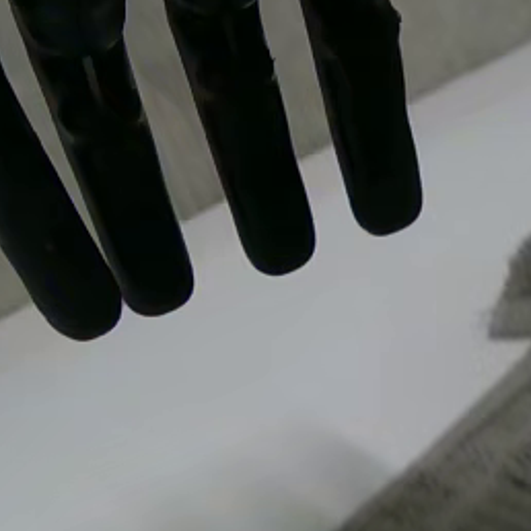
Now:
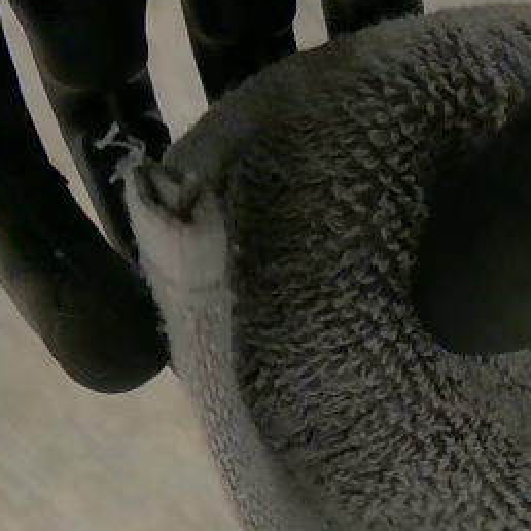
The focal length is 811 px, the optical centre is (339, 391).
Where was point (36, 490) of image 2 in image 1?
out of view
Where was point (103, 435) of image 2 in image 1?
out of view
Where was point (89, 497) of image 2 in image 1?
out of view
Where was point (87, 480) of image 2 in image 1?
out of view
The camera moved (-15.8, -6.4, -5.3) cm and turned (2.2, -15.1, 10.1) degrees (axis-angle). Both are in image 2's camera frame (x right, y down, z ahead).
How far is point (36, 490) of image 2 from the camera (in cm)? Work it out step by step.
Same point in image 1: out of view, so can't triangulate
Depth by eye ~ 66.2 cm
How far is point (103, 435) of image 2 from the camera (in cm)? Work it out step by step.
Same point in image 1: out of view, so can't triangulate
Depth by eye ~ 66.8 cm
